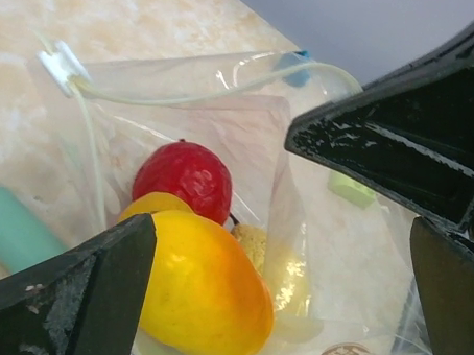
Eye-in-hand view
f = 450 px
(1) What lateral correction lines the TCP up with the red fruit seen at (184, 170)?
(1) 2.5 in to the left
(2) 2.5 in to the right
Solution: 1
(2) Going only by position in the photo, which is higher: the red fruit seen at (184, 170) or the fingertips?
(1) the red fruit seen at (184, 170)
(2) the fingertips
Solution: 1
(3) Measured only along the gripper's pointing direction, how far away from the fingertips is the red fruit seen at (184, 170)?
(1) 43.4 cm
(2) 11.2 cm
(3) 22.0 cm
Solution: 2
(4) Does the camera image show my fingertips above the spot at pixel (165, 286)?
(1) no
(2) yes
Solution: 2
